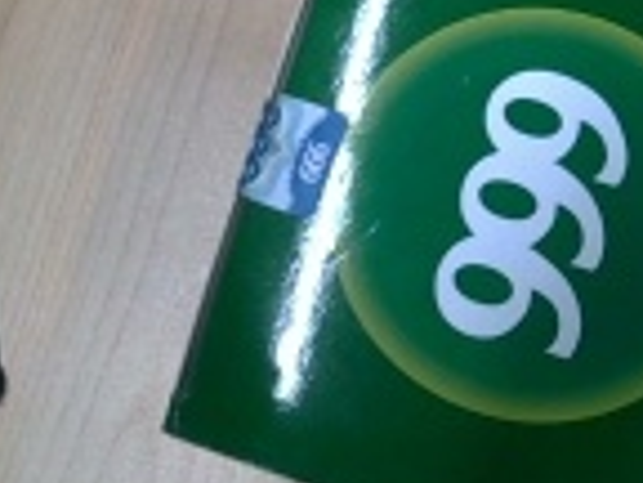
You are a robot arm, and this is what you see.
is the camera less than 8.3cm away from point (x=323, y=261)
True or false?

False.

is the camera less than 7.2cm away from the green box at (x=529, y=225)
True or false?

False.

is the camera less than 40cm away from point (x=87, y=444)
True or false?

True.

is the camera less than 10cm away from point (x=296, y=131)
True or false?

False.

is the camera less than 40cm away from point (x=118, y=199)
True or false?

True.

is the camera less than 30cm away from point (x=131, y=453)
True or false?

True.

